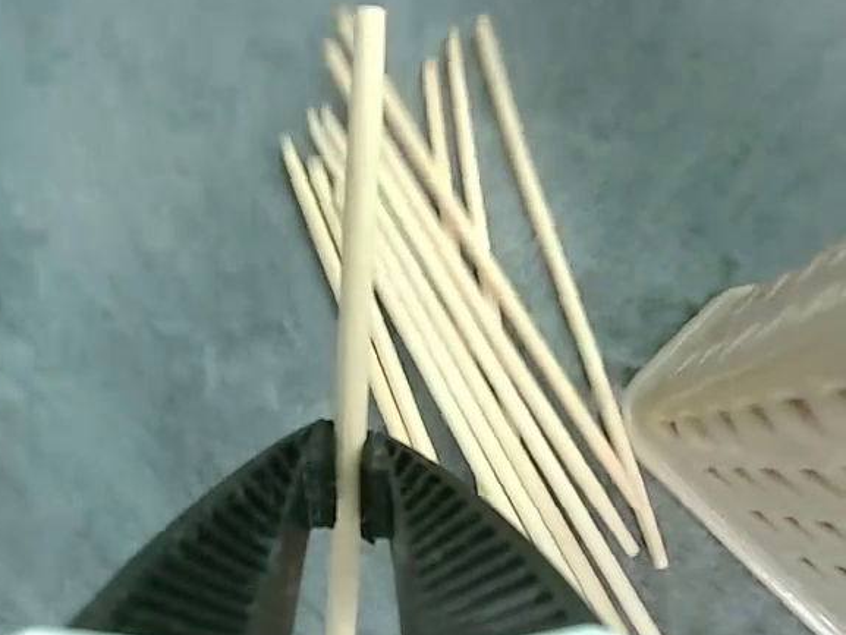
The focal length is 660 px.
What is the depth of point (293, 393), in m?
0.219
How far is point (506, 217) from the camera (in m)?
0.232
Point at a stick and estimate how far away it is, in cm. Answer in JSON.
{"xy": [453, 47], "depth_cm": 24.5}
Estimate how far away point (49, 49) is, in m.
0.247
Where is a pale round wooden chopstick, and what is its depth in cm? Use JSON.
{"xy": [491, 63], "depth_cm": 24.2}
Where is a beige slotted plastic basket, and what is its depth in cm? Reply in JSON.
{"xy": [736, 411], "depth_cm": 14.4}
